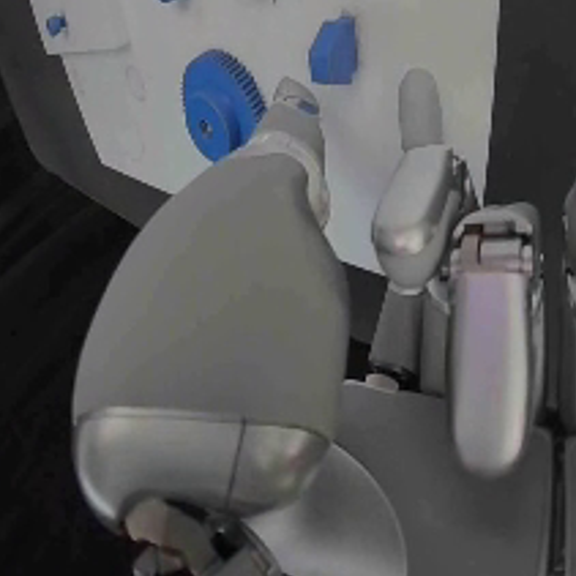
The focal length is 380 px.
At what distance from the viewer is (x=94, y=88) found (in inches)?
11.35

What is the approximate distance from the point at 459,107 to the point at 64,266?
2.892 ft

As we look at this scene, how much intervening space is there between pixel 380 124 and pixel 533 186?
7.1cm

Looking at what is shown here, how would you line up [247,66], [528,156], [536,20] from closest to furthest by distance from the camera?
[536,20], [528,156], [247,66]

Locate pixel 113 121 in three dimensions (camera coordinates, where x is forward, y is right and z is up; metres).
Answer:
(0.300, -0.160, 0.110)

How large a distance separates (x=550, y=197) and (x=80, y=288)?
0.822 metres

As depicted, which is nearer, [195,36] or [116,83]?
[195,36]

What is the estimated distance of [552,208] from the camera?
131 millimetres

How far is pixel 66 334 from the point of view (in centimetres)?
67.0

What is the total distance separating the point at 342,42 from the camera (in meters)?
0.123

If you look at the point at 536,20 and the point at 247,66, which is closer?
the point at 536,20

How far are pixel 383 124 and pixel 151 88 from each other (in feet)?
0.572

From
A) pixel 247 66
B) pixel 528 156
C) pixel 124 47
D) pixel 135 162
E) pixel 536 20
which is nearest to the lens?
pixel 536 20

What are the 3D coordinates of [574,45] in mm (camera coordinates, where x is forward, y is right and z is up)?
(89, 99, 63)

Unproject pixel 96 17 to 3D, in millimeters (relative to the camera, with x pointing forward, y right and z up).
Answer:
(211, -140, 138)

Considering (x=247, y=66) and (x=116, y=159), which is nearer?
(x=247, y=66)

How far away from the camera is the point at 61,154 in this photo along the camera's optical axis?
443mm

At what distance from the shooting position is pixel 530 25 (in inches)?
3.70

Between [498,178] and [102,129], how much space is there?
0.337m

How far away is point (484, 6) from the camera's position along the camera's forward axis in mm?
97

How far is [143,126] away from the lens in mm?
274

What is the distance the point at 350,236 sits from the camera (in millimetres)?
206
